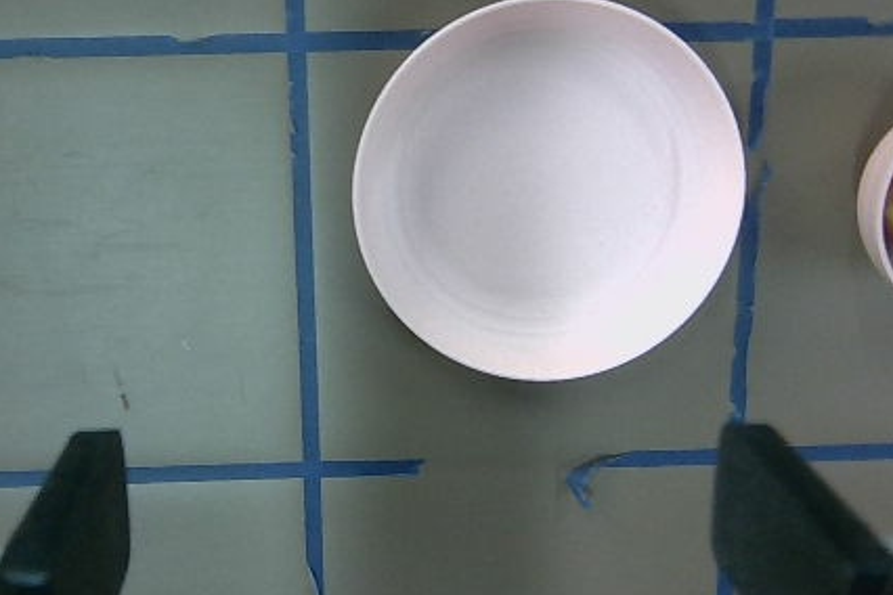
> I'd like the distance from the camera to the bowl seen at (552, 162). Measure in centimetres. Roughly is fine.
51 centimetres
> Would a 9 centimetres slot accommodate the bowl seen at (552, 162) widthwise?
no
